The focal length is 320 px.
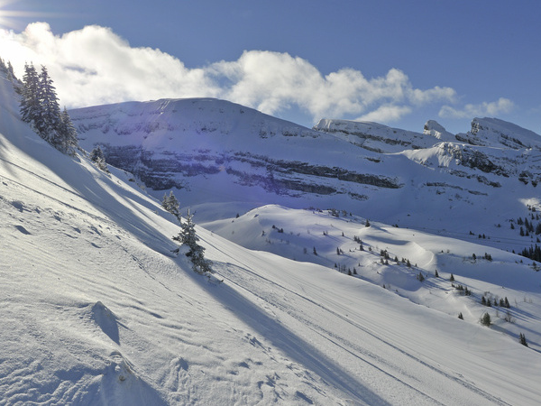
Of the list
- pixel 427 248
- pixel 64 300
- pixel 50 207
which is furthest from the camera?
pixel 427 248

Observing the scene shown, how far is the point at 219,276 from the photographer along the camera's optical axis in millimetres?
9079

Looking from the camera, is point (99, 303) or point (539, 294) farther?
point (539, 294)

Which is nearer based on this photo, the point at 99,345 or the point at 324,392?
the point at 99,345

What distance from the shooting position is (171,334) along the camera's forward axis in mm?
4134

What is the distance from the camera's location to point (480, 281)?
33.1m

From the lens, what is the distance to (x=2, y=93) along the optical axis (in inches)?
1457

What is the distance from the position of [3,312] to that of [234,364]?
2.49m

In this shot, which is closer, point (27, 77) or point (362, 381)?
point (362, 381)

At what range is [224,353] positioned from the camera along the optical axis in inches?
167

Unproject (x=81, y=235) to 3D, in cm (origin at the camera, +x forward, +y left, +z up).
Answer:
(659, 384, -67)

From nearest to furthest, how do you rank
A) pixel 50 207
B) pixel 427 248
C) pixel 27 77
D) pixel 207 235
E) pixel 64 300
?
pixel 64 300 → pixel 50 207 → pixel 207 235 → pixel 27 77 → pixel 427 248

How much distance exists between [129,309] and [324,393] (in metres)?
2.81

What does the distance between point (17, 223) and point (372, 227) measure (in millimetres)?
55378

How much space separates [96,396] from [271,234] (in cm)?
4917

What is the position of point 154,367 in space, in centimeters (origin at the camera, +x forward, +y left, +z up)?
(325, 117, -167)

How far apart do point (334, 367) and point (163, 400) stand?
338 cm

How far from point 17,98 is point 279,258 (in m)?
40.4

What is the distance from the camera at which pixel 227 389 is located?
3.51m

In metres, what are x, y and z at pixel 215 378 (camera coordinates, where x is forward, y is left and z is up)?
(3.61, 0.62, -1.98)

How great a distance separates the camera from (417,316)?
19.2 m

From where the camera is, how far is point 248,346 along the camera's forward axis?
478 cm

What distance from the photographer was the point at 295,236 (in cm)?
5034
